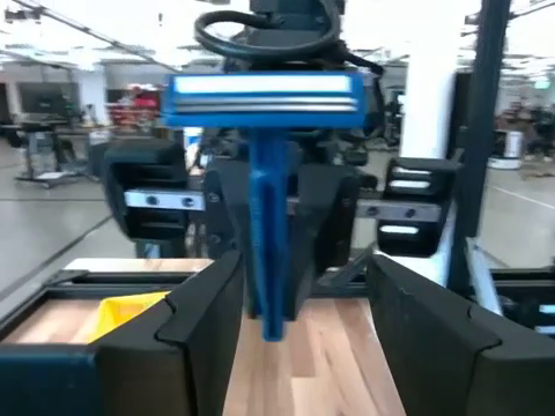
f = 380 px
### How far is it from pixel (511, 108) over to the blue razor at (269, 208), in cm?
Approximately 590.2 centimeters.

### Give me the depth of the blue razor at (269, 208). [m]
Close to 0.109 meters.

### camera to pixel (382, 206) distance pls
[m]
Depth: 0.212 meters.

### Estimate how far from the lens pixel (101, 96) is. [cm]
482.3 centimeters from the camera.

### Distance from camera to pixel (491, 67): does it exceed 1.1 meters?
no

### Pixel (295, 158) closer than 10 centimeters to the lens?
no

